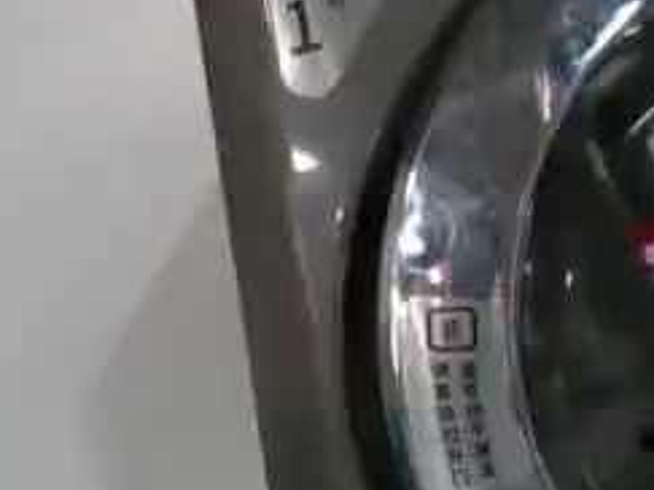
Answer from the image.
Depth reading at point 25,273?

50.4 inches or so.

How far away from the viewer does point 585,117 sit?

It's roughly 19.7 inches from the lens.

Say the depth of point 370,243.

19.3 inches from the camera.

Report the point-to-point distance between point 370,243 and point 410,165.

That's roughly 1.8 inches.

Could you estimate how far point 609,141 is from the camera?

Estimated at 20.2 inches.

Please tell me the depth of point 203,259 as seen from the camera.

Looks like 50.4 inches.

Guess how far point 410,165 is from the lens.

Maybe 18.9 inches.

